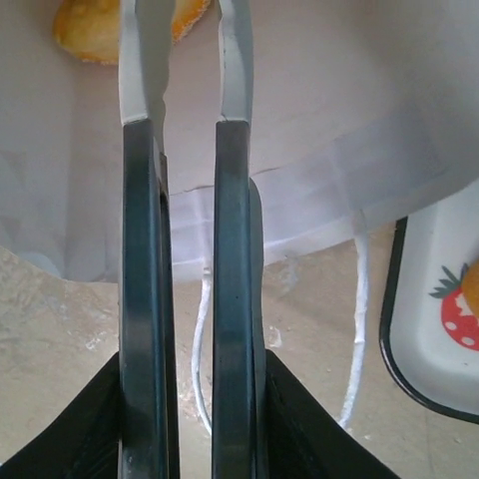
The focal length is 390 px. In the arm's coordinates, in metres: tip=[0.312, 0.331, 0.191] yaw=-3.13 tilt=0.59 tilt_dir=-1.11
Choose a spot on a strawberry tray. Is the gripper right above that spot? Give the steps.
Strawberry tray: at (445, 356)
Where the gripper would land: (193, 370)
Offset right in the image ≈ 0.105 m
Offset up in the image ≈ -0.034 m, ignoring height (the point only appears above the landing spot because of the viewpoint)
Image right, in the arm's axes = (cos(yaw), sin(yaw)) = (cos(-3.13), sin(-3.13)) = (-1.000, -0.012)
Image up, in the arm's axes = (-sin(yaw), cos(yaw)) = (0.012, -1.000)
Move = offset right · image right + offset up · image up = 0.105 · (-1.000, -0.012) + (-0.034) · (0.012, -1.000) = (-0.105, 0.033) m
New position = tip + move = (0.312, 0.331) + (-0.105, 0.033) = (0.207, 0.364) m
Length of the move = √((-0.105)² + 0.033²) = 0.110 m
Lined up (within 0.02 m)? 0.110 ≥ 0.02, so no
